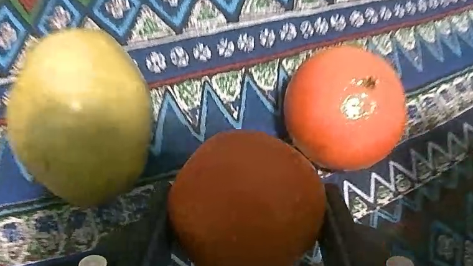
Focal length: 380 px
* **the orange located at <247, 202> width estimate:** 0.040 m.
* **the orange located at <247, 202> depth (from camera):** 0.092 m.
